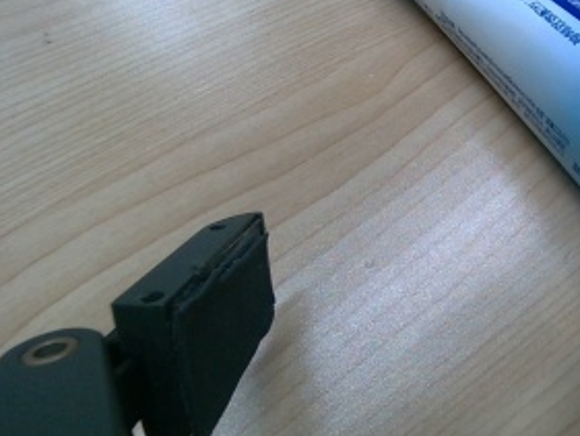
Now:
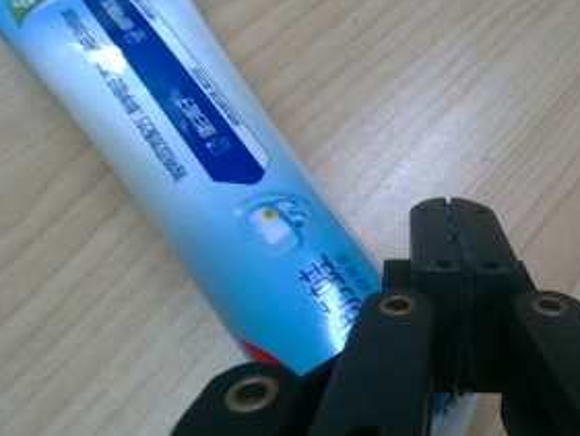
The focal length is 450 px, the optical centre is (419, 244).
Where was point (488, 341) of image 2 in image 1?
moved
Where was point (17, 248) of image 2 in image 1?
[378, 111]
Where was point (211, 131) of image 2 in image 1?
out of view
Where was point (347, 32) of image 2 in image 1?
out of view
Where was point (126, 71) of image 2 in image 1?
out of view
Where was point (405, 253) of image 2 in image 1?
out of view
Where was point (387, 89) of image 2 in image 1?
out of view
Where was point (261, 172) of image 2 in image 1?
out of view
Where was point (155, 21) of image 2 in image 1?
out of view
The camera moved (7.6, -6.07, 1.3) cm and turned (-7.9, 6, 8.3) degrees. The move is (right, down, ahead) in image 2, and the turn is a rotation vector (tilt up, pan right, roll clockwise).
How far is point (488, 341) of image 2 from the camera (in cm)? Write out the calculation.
Same point in image 1: it moved, so can't triangulate
Depth by eye ≈ 8.4 cm
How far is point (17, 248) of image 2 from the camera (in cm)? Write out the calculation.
Same point in image 1: (378, 111)
Lens distortion: small
With the camera's turn undone = (378, 111) rotated by (7.9, -6, -8.3) degrees = (302, 49)
Parallax in x = 302 - 17 = 285 px
Pixels from centre = 302 - 419 = -117 px
Depth = (focal length · move right - pixels from centre · move ahead) / parallax = (450 · 7.6 - (-117) · 1.3) / 285 = (3420 - (-152.1)) / 285 = 3572.1 / 285 = 12.5 cm
